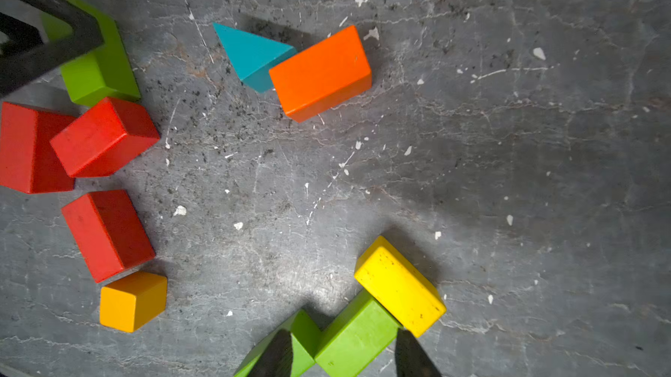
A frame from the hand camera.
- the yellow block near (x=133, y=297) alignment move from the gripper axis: 16.1 centimetres to the left, 5.8 centimetres down
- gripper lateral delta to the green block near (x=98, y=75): 17.4 centimetres to the left
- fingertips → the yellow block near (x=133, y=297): 18.7 centimetres
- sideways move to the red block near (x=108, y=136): 17.0 centimetres to the left
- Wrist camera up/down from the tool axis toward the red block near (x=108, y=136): Up
